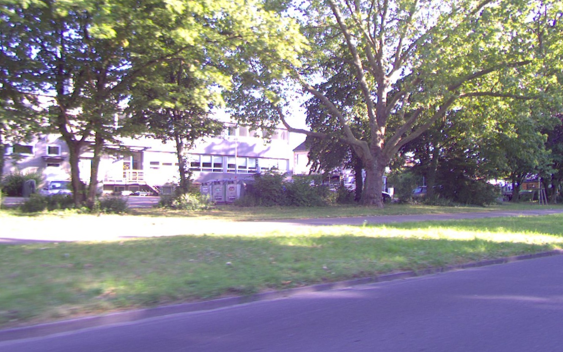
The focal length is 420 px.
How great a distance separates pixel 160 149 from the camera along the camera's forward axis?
38926 mm

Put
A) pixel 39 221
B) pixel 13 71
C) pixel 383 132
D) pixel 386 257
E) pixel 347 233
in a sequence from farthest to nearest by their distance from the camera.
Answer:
1. pixel 383 132
2. pixel 13 71
3. pixel 39 221
4. pixel 347 233
5. pixel 386 257

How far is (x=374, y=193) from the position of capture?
78.1 feet

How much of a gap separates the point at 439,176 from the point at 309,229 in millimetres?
24424

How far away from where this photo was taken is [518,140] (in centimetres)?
2610

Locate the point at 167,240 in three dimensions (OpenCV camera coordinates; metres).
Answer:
(-2.36, 1.28, 8.45)

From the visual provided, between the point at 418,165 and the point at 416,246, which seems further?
the point at 418,165

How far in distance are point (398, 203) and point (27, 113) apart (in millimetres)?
19712

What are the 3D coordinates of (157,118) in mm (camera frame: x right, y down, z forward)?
(-5859, -2628, 19328)

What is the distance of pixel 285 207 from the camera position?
2134 cm

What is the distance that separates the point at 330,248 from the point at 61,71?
15.0m

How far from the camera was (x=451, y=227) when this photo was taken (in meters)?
13.1

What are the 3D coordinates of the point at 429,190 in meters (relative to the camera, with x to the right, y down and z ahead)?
(10.46, 0.99, 30.68)

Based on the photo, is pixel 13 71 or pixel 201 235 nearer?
pixel 201 235

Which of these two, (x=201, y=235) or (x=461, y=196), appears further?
(x=461, y=196)

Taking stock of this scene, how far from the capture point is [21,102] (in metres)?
16.5

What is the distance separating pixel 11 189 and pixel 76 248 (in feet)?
95.5

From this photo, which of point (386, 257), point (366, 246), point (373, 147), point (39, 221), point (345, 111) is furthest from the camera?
point (345, 111)

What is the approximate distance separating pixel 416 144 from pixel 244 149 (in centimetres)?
1897

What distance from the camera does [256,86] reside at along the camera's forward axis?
1426 centimetres

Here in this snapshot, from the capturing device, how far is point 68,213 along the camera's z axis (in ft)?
48.3

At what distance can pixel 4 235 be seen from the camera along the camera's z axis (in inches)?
350

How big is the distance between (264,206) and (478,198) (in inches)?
743
